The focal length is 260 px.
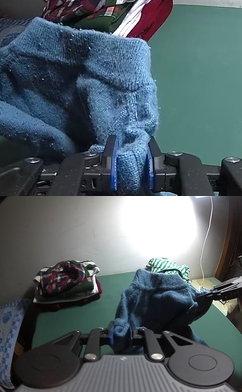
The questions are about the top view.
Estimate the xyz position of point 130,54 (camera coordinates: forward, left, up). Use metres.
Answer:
(0.152, -0.006, 0.025)

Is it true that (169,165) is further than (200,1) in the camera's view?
No

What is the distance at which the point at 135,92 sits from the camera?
153 mm

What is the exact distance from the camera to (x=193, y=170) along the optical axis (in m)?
0.087

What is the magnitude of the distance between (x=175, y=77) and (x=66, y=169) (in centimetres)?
34.9

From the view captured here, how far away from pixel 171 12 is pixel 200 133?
0.336m

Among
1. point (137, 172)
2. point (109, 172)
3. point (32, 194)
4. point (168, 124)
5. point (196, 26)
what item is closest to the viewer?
point (32, 194)

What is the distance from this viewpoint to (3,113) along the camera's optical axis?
0.827 ft

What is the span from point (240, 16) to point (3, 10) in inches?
38.70

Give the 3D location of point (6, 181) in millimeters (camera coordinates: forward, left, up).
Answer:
(74, 36, -27)

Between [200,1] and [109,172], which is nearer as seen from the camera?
[109,172]

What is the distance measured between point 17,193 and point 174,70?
0.387 meters

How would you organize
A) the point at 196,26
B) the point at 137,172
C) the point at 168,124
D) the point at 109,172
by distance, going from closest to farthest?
the point at 109,172 → the point at 137,172 → the point at 168,124 → the point at 196,26

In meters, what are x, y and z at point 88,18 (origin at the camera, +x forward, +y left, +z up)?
(0.468, 0.061, 0.146)

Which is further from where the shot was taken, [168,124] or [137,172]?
[168,124]

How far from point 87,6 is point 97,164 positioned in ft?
1.304

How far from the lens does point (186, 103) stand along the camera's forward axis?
1.221ft

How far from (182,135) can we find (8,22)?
85.1 cm

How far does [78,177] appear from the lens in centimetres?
8.2

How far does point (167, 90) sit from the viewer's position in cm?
40.2

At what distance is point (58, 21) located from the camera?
0.506 meters

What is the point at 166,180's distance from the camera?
0.097 meters

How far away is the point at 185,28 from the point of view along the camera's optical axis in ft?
1.655
